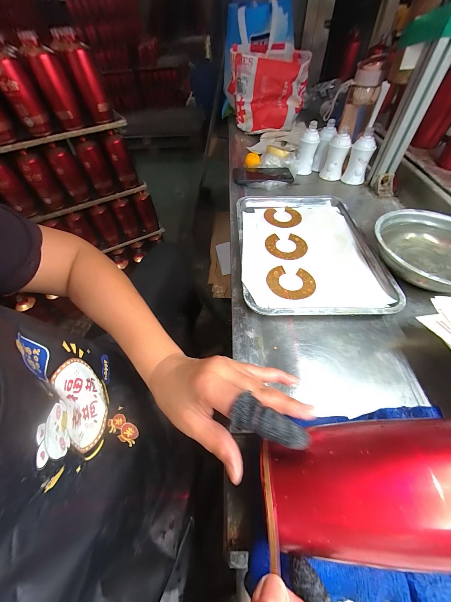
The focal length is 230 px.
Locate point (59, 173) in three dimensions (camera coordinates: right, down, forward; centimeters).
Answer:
(-62.3, -47.6, 85.5)

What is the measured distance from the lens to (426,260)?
16.61 inches

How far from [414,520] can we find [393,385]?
18.9 centimetres

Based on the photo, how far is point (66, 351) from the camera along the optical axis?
229 millimetres

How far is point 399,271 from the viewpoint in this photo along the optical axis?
0.388 m

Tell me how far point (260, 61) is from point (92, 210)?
81.8 centimetres

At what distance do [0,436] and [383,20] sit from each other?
196.1cm

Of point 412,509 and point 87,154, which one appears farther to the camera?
point 87,154

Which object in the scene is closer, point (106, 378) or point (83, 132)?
point (106, 378)

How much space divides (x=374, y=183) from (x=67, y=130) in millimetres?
1001

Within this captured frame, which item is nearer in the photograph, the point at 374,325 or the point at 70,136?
the point at 374,325

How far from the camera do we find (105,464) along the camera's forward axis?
0.218 metres

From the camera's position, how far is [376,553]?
0.147 m

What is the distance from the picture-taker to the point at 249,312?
365 mm

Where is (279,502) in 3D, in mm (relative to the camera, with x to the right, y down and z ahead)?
(37, 137, 155)

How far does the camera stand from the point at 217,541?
308mm

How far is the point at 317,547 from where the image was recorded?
0.497ft

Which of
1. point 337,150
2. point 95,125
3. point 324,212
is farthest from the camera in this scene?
point 95,125

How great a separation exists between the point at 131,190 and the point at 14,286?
2.976 feet

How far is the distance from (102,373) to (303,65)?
3.421ft

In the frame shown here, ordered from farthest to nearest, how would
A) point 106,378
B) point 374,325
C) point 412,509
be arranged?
point 374,325, point 106,378, point 412,509

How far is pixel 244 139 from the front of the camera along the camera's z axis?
0.903 m

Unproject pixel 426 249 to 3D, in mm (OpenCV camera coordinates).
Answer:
(382, -97, 434)
